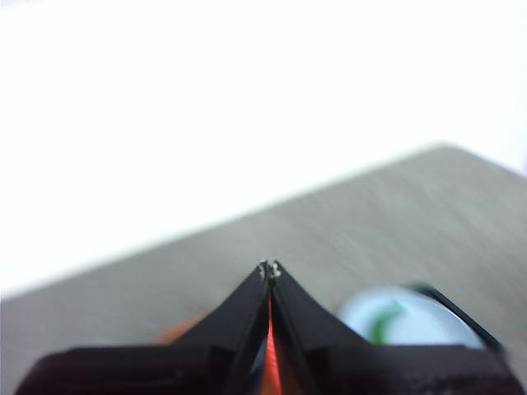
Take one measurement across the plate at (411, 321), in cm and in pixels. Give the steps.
True span ≈ 19.1 cm
Edge pixels: (338, 313), (460, 318)
Span in the image = √((460 − 338)² + (318 − 313)²) = 122 px
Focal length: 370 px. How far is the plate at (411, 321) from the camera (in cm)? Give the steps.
Distance from the camera = focal length × true span ÷ span in the image = 370 × 19.1 ÷ 122 = 57.9 cm
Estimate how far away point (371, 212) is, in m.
0.857
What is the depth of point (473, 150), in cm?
109.8
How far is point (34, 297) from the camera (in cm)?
67.2
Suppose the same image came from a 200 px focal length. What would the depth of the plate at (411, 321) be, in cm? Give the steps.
Distance from the camera = focal length × true span ÷ span in the image = 200 × 19.1 ÷ 122 = 31.3 cm
